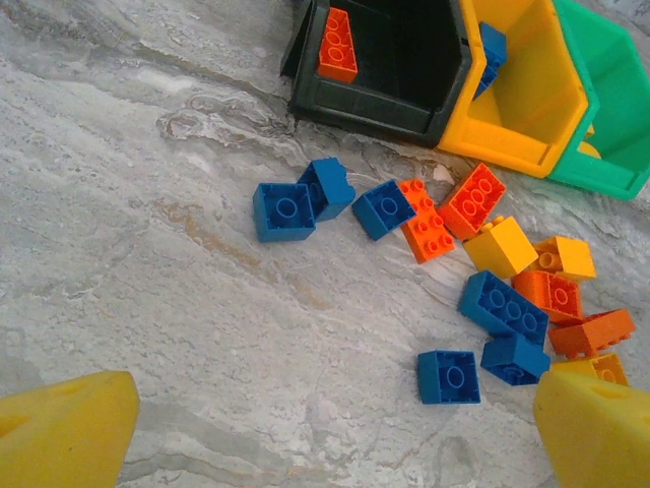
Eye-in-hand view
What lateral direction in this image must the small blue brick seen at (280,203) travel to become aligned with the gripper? right
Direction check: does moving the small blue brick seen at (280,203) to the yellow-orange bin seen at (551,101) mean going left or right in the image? right
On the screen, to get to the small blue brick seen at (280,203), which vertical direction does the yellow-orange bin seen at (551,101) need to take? down
